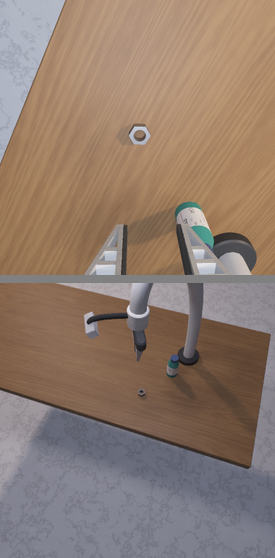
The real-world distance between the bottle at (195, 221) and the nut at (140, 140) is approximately 13.7 centimeters.
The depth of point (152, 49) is 34.0 centimeters.
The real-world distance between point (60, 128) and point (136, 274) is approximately 29.1 centimeters.
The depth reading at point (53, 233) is 43.8 centimeters.
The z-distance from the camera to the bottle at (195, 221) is 37.9 centimeters.
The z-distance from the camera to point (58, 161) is 39.2 centimeters.
